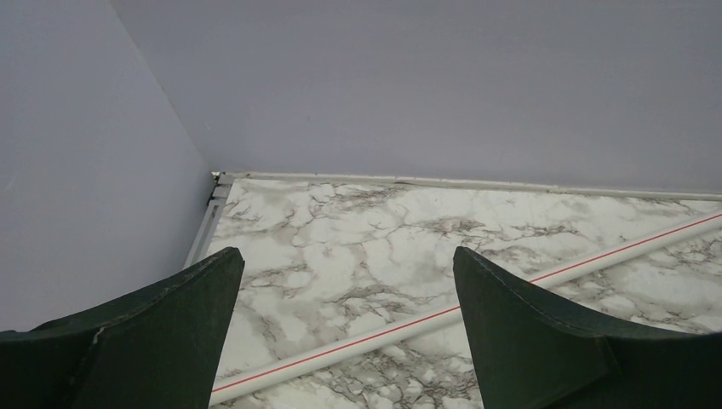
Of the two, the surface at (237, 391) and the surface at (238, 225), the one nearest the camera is the surface at (237, 391).
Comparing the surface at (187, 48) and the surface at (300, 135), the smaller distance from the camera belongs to the surface at (187, 48).
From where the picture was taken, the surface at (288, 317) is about 20.2 inches away.
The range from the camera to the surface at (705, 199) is 23.4 inches.
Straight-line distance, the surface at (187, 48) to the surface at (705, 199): 32.5 inches.
